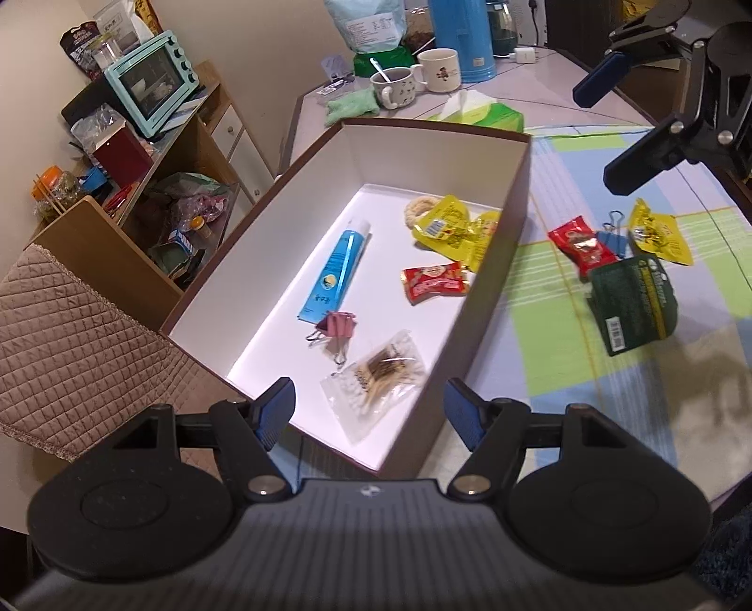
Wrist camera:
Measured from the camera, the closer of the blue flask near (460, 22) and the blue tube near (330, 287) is the blue tube.
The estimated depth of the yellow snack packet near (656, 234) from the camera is 31.2 cm.
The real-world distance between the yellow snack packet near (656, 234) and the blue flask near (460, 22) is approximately 54.2 cm.
